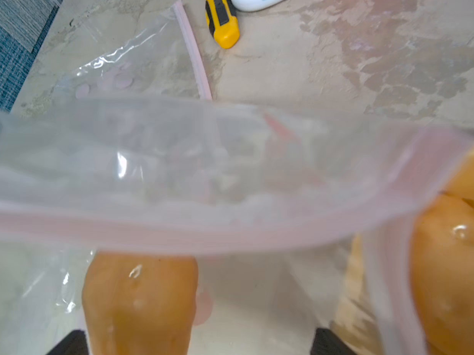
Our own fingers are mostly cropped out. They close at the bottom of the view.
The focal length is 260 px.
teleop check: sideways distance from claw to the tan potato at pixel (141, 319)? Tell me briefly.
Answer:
Should be 2.8 cm left.
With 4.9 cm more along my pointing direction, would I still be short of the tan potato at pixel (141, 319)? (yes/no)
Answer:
no
